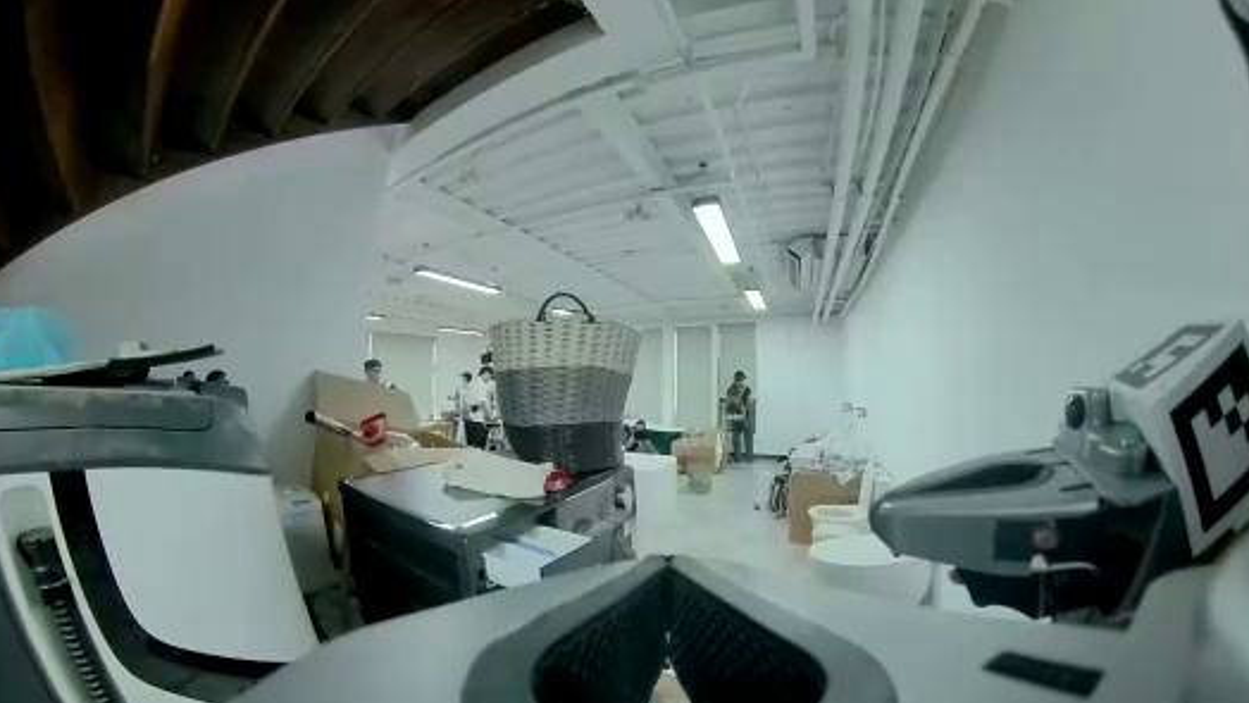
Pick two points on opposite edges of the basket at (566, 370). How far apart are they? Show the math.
True size: about 35.7 cm
Edge pixels: (495, 372), (625, 392)
Apparent size = sqrt((625 - 495)^2 + (392 - 372)^2) = 132 px
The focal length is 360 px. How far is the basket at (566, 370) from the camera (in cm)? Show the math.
Distance = focal length * true size / apparent size = 360 * 35.7 / 132 = 97.4 cm
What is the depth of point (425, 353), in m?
4.616
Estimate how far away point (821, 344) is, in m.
4.392
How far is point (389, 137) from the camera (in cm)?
146.5
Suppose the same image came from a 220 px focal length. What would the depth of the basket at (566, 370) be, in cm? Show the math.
Distance = focal length * true size / apparent size = 220 * 35.7 / 132 = 59.5 cm
